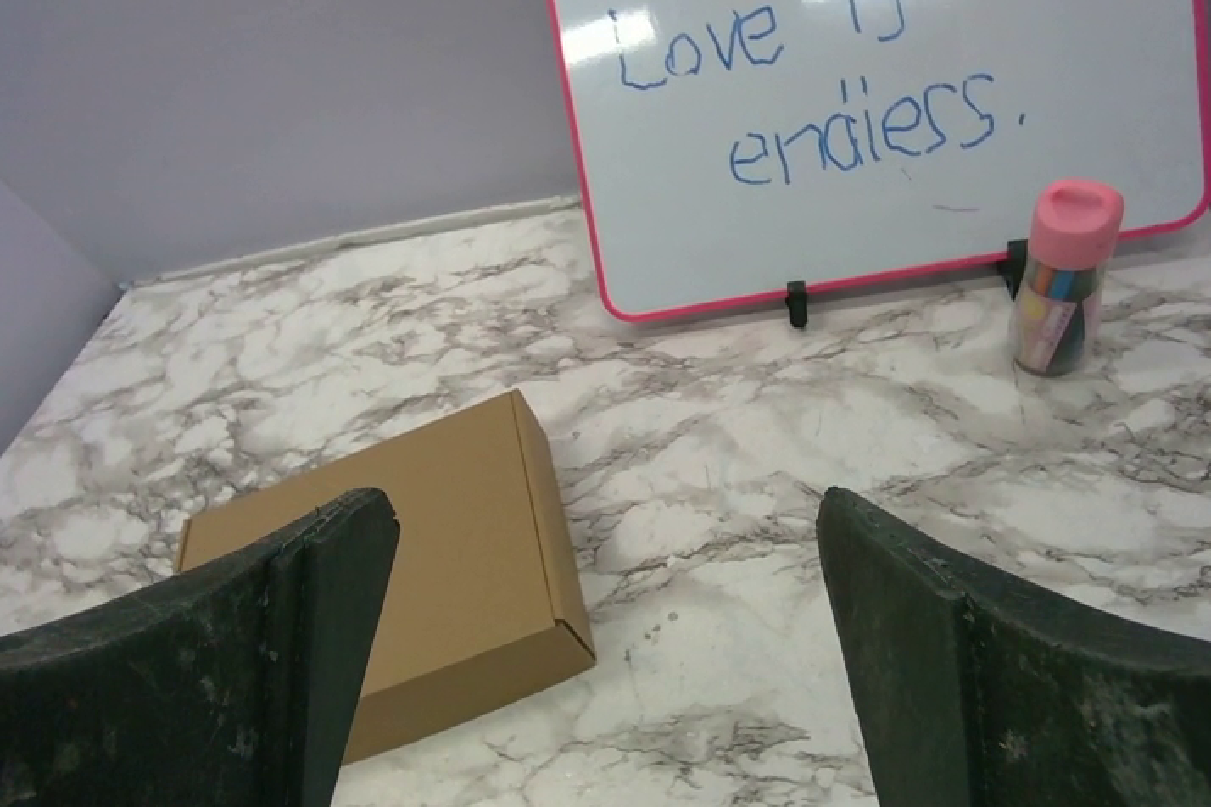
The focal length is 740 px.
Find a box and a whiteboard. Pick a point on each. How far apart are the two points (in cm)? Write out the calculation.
Box: at (482, 636), depth ≈ 39.8 cm
Whiteboard: at (826, 143), depth ≈ 52.2 cm
Offset in the image plane ≈ 38.2 cm
Depth offset = 52.2 − 39.8 = 12.4 cm
Distance = √(offset in the image plane² + depth offset²) = √(38.2² + 12.4²) = 40.2 cm
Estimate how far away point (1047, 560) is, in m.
0.401
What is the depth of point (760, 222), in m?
0.543
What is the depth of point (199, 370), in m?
0.748
